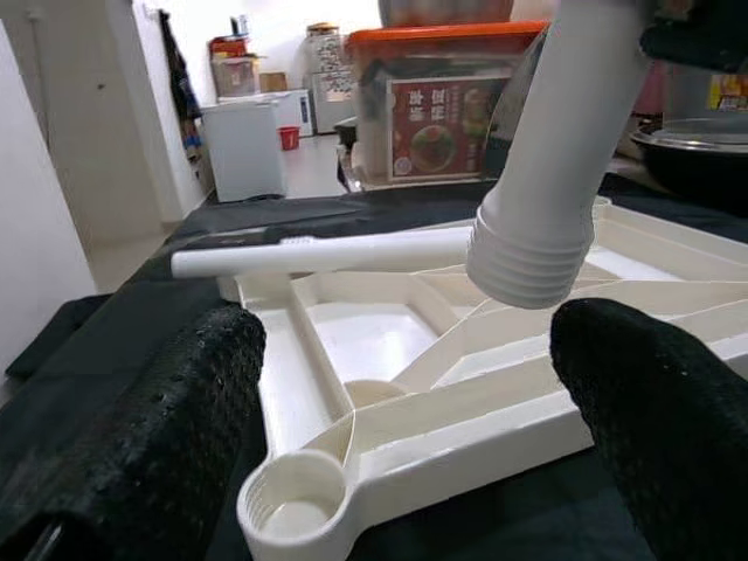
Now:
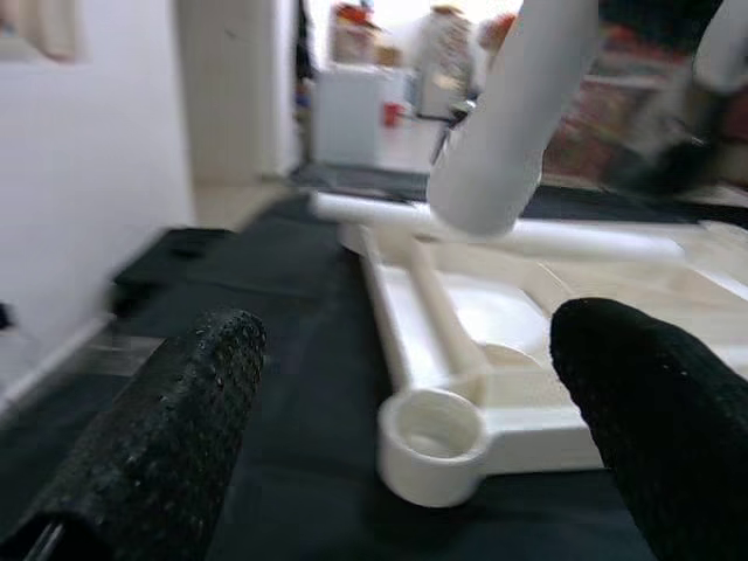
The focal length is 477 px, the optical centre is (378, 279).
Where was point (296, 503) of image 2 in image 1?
out of view
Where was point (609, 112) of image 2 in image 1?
[474, 105]
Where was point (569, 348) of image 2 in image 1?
on the gripper
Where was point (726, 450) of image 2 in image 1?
on the gripper
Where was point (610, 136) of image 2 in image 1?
[480, 127]
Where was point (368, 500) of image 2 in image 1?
out of view
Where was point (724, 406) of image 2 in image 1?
on the gripper
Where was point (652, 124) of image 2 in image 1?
[515, 109]
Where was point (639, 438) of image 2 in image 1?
on the gripper
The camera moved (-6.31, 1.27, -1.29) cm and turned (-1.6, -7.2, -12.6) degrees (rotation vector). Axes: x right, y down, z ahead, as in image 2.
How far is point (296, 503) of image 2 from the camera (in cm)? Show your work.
Match in image 1: out of view, so can't triangulate
Depth by eye ≈ 22.9 cm
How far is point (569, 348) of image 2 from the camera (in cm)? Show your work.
Match in image 1: it moves with the camera, so can't triangulate
Depth by eye ≈ 9.3 cm
